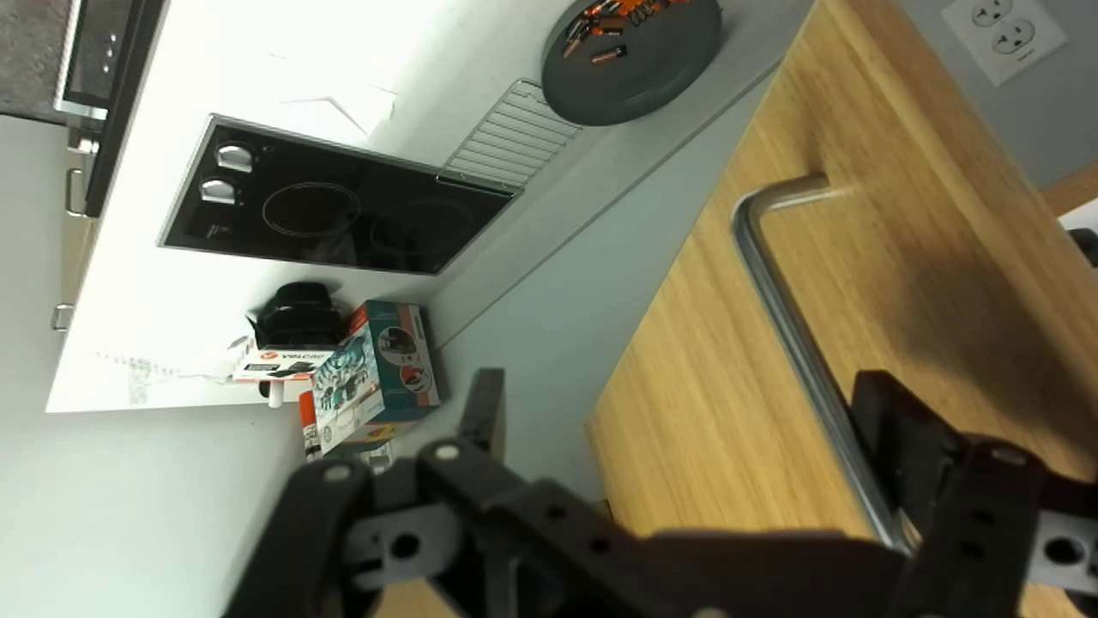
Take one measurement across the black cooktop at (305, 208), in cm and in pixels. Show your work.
Real span ~ 48.8 cm
Endpoints: (188, 180), (464, 247)
Span in pixels = sqrt((464 - 188)**2 + (247 - 180)**2) = 284 px
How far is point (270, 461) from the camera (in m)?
1.582
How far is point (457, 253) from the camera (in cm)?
125.9
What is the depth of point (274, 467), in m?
1.582
